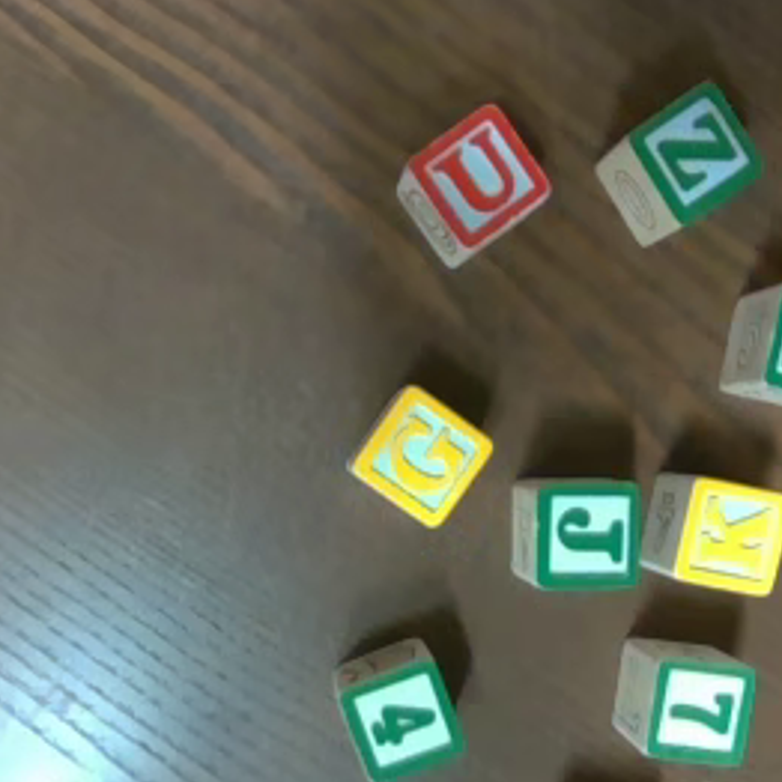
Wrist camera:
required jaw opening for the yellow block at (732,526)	0.029 m
